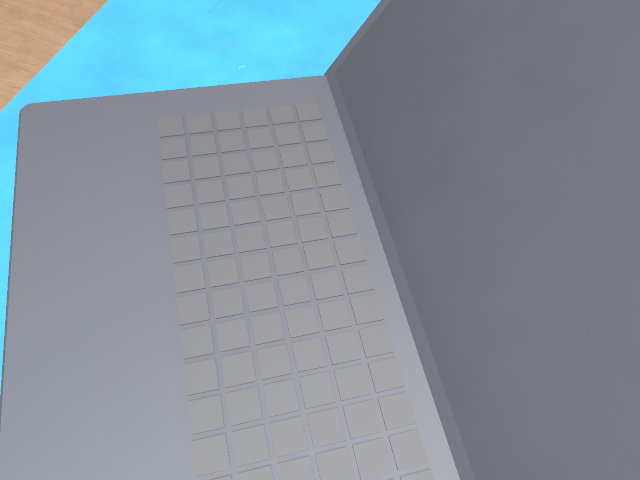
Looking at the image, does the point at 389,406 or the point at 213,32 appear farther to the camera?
the point at 213,32

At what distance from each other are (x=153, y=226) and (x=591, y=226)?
0.231m

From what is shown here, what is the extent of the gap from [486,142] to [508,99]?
0.023m

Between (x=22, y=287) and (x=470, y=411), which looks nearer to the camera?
(x=470, y=411)

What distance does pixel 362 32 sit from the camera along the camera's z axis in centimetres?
34.1

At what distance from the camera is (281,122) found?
344mm

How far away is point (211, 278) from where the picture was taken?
11.08 inches

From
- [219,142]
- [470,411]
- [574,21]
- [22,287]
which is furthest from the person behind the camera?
[219,142]

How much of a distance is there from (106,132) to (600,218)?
0.291 metres

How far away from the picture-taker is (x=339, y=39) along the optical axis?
0.411 metres

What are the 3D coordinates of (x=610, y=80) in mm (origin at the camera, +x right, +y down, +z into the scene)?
(120, -66, 204)

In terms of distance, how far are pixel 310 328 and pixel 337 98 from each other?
0.174 metres

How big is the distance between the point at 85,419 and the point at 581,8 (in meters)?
0.298

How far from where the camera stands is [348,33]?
1.365 feet

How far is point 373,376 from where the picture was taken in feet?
0.862

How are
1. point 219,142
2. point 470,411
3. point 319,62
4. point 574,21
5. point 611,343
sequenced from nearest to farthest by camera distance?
point 611,343 < point 574,21 < point 470,411 < point 219,142 < point 319,62

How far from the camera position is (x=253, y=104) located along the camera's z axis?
351 mm

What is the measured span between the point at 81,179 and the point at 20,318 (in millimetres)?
92

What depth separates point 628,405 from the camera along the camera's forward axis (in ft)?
0.613

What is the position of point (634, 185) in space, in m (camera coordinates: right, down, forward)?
(0.123, -0.021, 0.193)

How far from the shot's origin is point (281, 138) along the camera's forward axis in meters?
0.337

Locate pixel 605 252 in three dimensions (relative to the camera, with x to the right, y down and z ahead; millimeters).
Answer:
(115, 5, 199)
